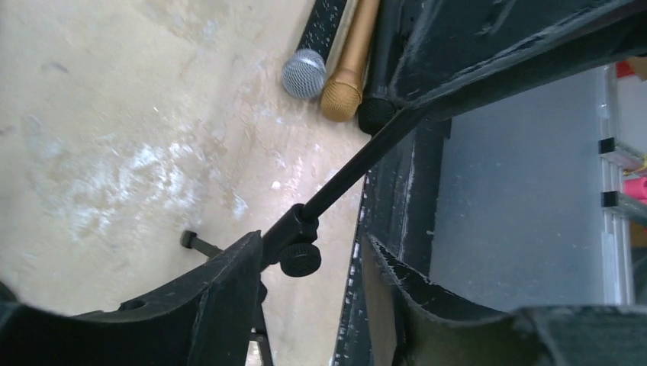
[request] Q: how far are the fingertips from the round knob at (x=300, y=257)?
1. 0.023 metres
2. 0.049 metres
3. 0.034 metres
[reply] 1
